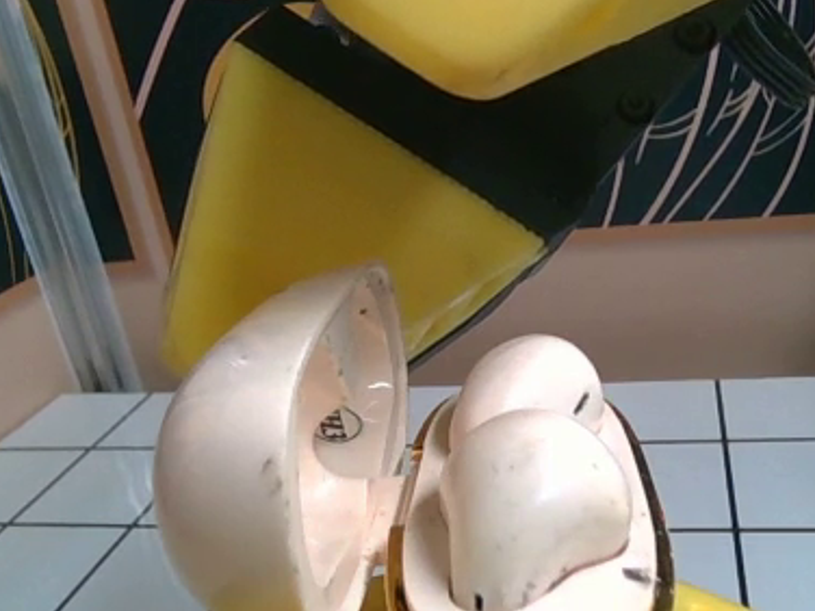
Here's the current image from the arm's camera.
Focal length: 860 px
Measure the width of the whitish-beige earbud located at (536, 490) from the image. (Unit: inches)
0.5 inches
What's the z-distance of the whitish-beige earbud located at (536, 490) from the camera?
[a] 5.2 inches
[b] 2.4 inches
[b]
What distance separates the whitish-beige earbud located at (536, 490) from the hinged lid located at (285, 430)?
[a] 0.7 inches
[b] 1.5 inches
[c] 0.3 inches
[a]
